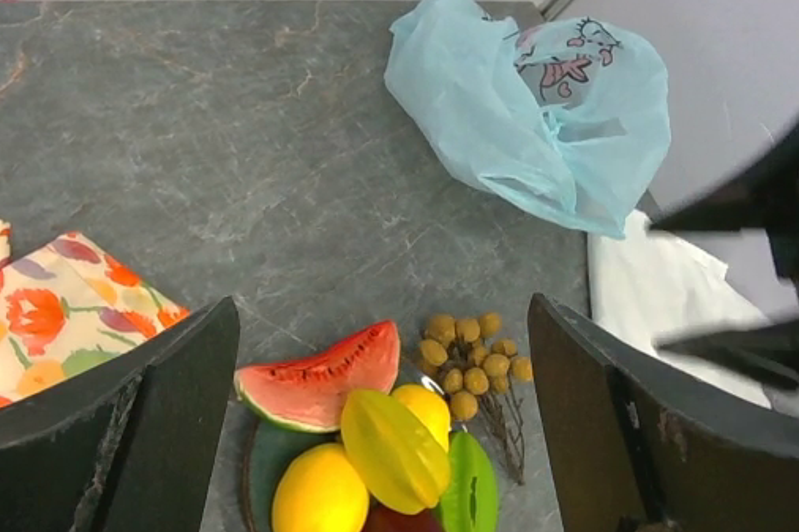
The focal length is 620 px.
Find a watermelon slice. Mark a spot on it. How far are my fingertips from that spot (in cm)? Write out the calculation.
Where the fingertips would meet: pixel (381, 310), depth ≈ 14.9 cm
Watermelon slice: pixel (300, 395), depth ≈ 46.7 cm
Ahead = object depth - fingertip depth = 46.7 - 14.9 = 31.8 cm
Right of the fingertips ≈ -6.4 cm
Down from the fingertips ≈ 10.4 cm
Distance = sqrt(ahead^2 + right^2 + down^2) = sqrt(31.8^2 + (-6.4)^2 + 10.4^2) = 34.1 cm
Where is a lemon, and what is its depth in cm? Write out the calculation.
Position in the image: (321, 498)
Edges: (274, 529), (363, 485)
Size in the image = sqrt((363 - 274)^2 + (529 - 485)^2) = 99 px
Physical size ≈ 6.7 cm
Distance from the camera = focal length * physical size / size in the image = 620 * 6.7 / 99 = 42.0 cm
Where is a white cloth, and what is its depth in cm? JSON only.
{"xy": [657, 286], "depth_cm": 79.5}
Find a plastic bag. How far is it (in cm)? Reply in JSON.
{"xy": [585, 116], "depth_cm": 73.5}
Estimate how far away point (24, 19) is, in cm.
55.4
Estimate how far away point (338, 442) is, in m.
0.476
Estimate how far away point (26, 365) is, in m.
0.405
